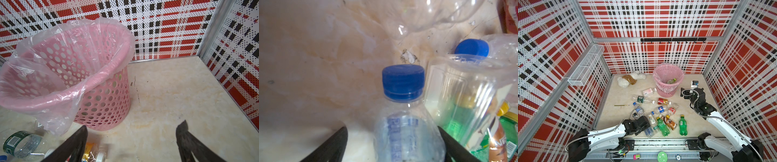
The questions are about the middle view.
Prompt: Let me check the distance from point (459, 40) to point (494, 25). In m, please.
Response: 0.094

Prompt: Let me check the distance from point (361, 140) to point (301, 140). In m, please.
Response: 0.056

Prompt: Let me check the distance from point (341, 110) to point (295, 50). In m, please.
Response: 0.057

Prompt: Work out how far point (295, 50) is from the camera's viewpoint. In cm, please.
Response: 6.6

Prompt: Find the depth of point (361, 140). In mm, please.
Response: 107

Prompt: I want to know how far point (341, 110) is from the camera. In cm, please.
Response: 8.9

